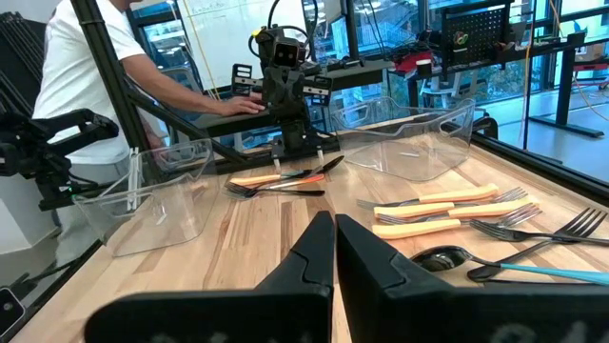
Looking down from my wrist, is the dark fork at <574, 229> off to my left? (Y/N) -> N.
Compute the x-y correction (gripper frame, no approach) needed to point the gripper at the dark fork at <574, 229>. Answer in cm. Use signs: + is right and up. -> 28.7, -12.7
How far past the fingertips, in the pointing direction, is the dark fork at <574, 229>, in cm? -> 20.5
